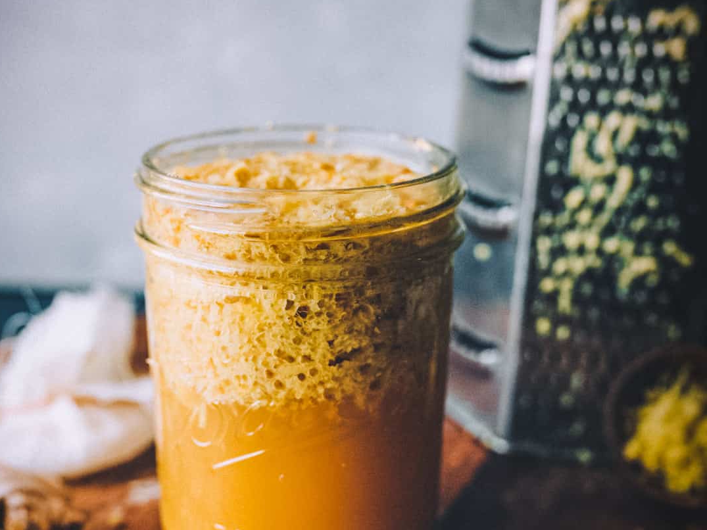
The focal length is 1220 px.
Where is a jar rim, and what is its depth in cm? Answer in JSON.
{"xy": [310, 143], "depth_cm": 35.0}
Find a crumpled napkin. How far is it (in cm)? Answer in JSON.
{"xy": [62, 394], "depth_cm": 39.5}
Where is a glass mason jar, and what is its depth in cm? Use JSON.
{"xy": [298, 367], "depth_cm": 28.5}
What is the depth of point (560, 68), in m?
0.366
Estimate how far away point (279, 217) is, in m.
0.279
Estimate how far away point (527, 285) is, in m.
0.390
